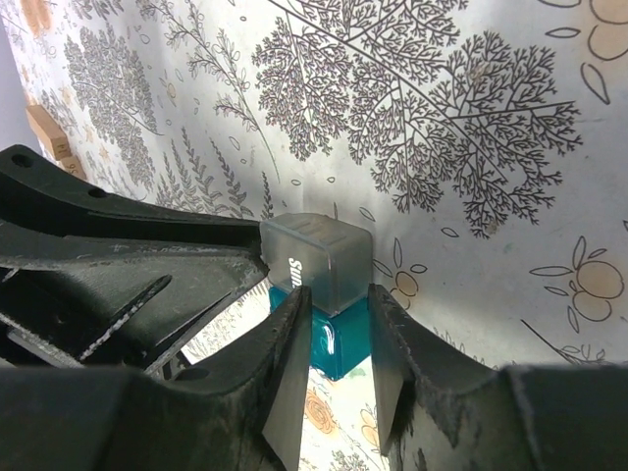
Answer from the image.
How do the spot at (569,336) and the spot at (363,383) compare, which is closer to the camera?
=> The spot at (569,336) is in front.
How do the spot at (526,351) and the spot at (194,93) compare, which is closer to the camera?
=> The spot at (526,351) is in front.
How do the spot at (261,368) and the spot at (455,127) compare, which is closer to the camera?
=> The spot at (261,368) is in front.
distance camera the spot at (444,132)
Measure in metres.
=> Approximately 0.114 meters.
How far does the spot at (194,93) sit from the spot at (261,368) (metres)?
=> Best guess: 0.170 meters.
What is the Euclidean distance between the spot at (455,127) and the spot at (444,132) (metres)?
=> 0.004 meters or so.
